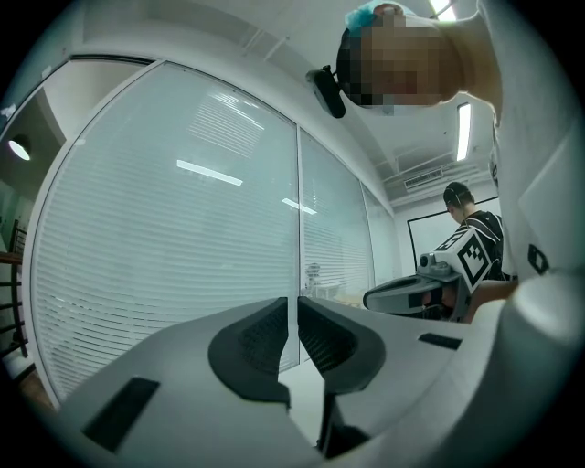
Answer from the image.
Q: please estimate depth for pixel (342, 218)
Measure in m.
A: 1.042 m
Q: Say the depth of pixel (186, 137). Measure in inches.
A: 15.8 in
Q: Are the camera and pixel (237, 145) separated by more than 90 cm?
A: No
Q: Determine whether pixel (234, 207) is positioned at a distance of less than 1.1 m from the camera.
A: Yes
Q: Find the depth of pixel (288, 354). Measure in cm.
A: 51.5 cm
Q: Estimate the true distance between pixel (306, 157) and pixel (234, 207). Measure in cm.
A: 65.6 cm
